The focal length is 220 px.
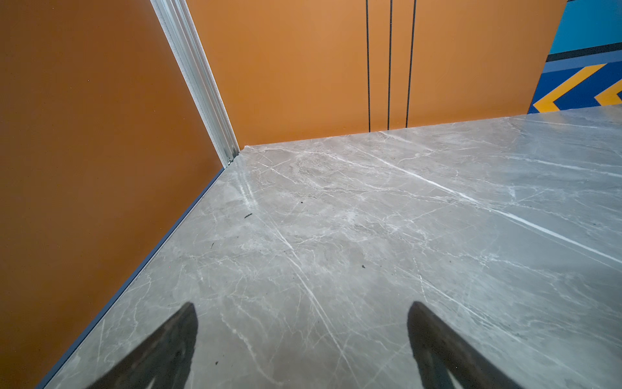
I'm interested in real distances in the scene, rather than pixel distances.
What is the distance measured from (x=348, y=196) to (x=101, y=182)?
33.7 cm

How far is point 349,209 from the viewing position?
0.28 meters

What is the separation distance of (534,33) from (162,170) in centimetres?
64.4

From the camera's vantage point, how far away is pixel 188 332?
8.8 centimetres

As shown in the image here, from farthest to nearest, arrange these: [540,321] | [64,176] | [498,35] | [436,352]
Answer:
[498,35], [64,176], [540,321], [436,352]

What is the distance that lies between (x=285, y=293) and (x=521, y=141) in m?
0.39

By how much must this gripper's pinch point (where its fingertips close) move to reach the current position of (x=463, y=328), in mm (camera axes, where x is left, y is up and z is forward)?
(-118, -43, 65)

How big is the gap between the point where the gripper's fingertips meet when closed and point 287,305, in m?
0.12

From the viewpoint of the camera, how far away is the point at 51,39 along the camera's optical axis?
9.94 inches

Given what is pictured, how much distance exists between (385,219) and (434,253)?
0.06 m

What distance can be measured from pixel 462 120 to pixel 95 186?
24.22 inches

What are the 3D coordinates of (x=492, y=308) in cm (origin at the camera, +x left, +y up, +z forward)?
(-14.4, -8.4, 16.5)

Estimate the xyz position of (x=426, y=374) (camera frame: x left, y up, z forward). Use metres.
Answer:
(-0.046, -0.065, 0.082)

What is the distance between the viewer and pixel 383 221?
0.831 ft

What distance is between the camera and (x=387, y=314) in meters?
0.18

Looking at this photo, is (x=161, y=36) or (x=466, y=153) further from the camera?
(x=161, y=36)

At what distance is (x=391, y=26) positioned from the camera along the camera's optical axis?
370 mm

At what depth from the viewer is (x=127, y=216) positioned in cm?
32.7

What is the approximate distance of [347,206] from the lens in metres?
0.29

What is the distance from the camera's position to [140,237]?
0.34 meters

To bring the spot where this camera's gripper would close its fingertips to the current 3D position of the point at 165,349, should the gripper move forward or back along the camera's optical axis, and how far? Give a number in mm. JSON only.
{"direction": "back", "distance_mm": 21}

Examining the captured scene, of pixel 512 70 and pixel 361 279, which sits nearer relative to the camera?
pixel 361 279

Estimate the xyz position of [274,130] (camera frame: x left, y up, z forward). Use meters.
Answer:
(0.068, 0.133, 0.516)

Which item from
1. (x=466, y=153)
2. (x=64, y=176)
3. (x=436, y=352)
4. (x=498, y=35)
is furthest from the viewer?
(x=498, y=35)

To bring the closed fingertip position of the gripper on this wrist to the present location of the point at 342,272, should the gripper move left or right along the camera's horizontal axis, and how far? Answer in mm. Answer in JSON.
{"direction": "right", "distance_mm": 39}

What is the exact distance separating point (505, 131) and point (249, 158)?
1.490 ft

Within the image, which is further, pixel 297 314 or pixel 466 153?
pixel 466 153
